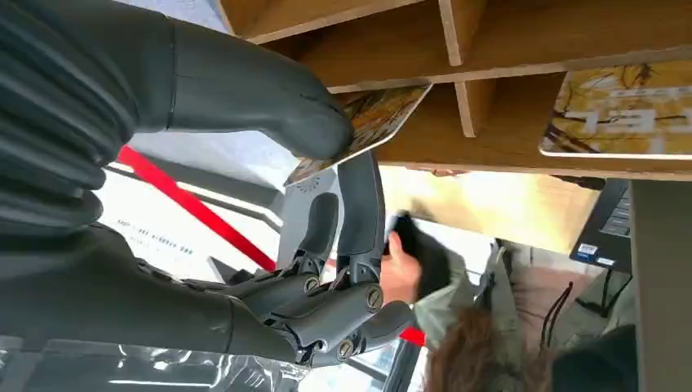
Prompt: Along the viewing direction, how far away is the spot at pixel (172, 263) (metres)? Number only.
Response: 3.10

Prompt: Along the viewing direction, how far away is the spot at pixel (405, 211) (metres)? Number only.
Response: 0.56

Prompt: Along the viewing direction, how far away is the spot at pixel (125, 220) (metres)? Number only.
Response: 3.19

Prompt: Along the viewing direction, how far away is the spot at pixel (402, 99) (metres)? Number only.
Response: 0.12

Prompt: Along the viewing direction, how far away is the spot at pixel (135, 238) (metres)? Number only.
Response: 3.17

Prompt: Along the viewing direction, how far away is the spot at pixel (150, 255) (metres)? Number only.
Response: 3.14

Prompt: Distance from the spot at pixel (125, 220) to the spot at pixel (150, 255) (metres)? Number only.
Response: 0.41

